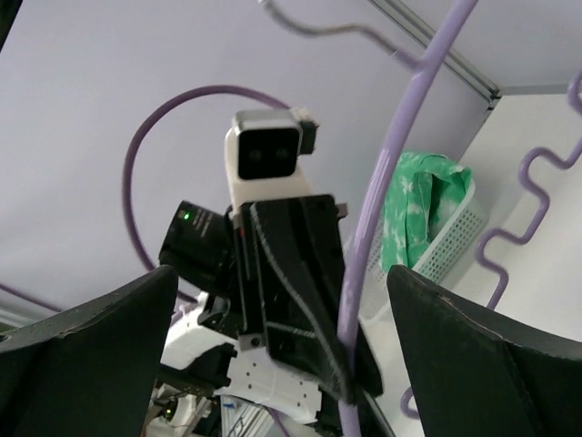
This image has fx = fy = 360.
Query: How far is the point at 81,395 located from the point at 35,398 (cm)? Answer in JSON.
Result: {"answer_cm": 1.6}
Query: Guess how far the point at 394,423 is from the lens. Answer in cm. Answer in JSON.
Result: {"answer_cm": 66.0}
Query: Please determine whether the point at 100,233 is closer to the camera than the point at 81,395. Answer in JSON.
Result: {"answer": false}
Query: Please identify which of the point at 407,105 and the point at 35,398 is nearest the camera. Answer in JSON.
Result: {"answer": "point at 35,398"}
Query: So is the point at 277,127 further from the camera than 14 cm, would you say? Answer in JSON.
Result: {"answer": true}
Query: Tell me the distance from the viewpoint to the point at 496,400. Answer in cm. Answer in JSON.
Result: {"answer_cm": 7.3}
